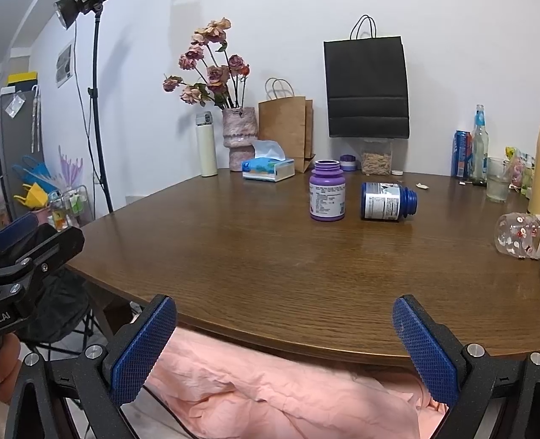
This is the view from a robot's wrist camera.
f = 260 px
(1) Of the two, the point at (402,392) and the point at (221,104), which one is farther back? Answer in a sentence.
Solution: That would be the point at (221,104).
(2) Point to the brown table, then give the depth in m. Answer 'n/a' if you can't see it.
Solution: (247,270), 0.316 m
(3) ok so the purple bottle and the point at (70,120), which one is further away from the camera in this shot
Answer in a sentence. Answer 'n/a' if you can't see it.
Solution: It's the point at (70,120).
(4) What distance separates the point at (236,322) from the camera? Tell me briefly.
Solution: 0.231 m from the camera.
(5) Point to a blue bottle. Answer 'n/a' if you can't see it.
Solution: (386,201)
